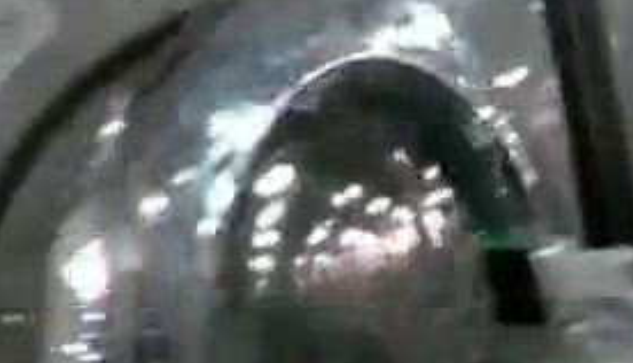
depth to the spot at column 546, row 40: 0.78 meters.
the spot at column 599, row 235 z distance from camera: 0.86 meters.
the spot at column 28, row 276 ↔ the spot at column 14, row 31 distance: 0.17 meters.
closer to viewer the spot at column 583, row 201 vs the spot at column 108, row 88: The spot at column 108, row 88.
the spot at column 14, row 31 camera distance: 0.50 meters.
the spot at column 12, row 325 distance from viewpoint: 0.49 meters.
the spot at column 28, row 276 z-depth: 0.50 meters.
